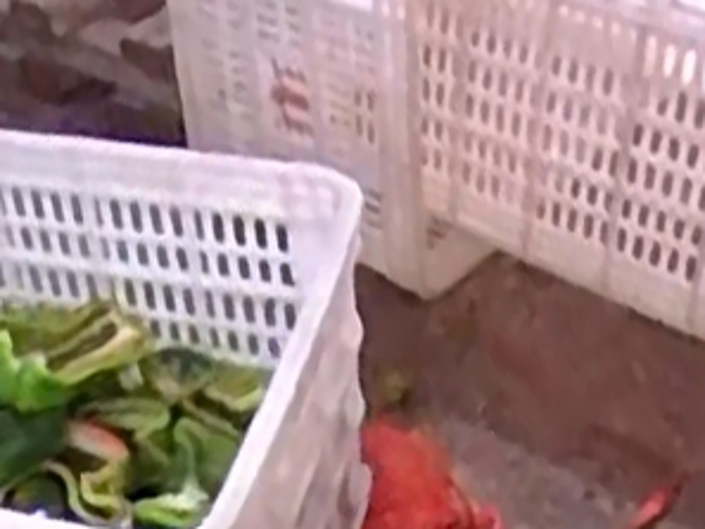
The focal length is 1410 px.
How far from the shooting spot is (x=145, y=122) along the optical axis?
1.558 meters

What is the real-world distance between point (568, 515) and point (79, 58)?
2.281 feet

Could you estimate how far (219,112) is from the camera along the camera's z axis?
1212 millimetres

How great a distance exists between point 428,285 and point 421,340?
0.056 meters

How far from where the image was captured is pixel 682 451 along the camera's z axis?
3.689ft

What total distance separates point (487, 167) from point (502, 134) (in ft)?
0.118

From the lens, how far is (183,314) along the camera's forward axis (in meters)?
1.045

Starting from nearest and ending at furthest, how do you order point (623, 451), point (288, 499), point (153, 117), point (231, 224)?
1. point (288, 499)
2. point (231, 224)
3. point (623, 451)
4. point (153, 117)

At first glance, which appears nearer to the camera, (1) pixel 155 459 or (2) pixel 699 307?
(1) pixel 155 459

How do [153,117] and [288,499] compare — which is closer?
[288,499]

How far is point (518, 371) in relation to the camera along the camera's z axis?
3.887ft

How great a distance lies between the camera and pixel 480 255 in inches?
49.30

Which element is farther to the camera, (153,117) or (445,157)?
(153,117)

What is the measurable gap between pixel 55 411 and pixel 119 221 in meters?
0.141

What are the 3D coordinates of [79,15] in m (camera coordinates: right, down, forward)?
(-0.278, -0.255, 1.411)

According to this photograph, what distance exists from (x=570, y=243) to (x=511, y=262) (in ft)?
0.175

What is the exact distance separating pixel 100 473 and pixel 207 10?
0.421 metres

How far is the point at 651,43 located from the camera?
1.073 m

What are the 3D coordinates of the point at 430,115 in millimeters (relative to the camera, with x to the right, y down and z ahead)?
(66, -126, 1188)

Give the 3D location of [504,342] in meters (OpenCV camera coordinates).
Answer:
(0.127, 0.065, 1.201)

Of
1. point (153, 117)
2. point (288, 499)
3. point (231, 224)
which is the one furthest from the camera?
point (153, 117)

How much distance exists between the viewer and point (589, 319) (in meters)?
1.233

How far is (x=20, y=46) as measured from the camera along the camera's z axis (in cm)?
134.9
